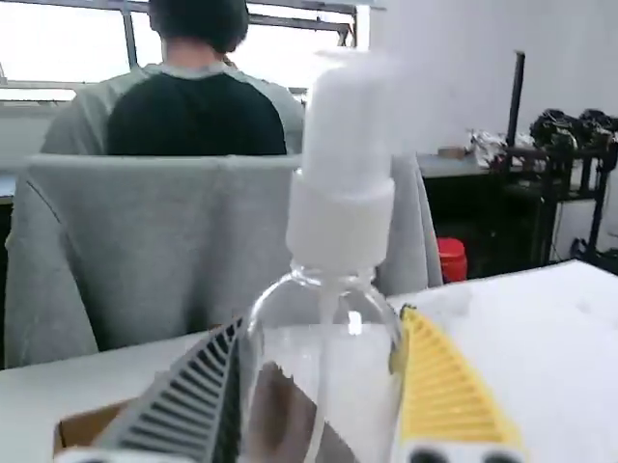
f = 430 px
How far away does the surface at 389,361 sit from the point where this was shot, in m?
0.104 metres

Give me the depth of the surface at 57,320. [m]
0.478 metres

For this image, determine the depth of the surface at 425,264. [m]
0.627 metres

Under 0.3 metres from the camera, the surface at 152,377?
no

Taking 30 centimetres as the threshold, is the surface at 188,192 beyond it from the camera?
yes

